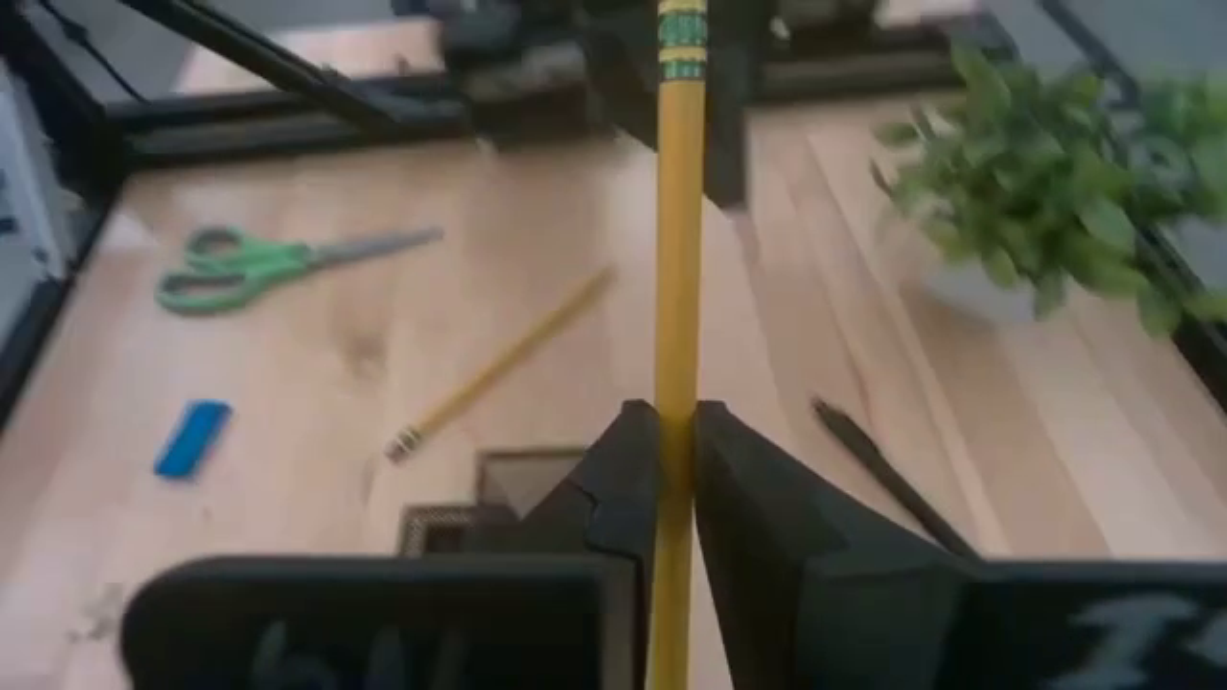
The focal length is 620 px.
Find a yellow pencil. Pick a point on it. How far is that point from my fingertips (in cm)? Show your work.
Where the fingertips would meet: at (669, 449), depth ≈ 10.9 cm
Yellow pencil: at (445, 413), depth ≈ 36.5 cm
Forward = object depth - fingertip depth = 36.5 - 10.9 = 25.6 cm
Right of the fingertips ≈ -10.7 cm
Down from the fingertips ≈ 2.3 cm
Distance = √(forward² + right² + down²) = √(25.6² + (-10.7)² + 2.3²) = 27.8 cm
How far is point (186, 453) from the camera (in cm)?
35.7
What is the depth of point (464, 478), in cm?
34.3
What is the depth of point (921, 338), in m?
0.379
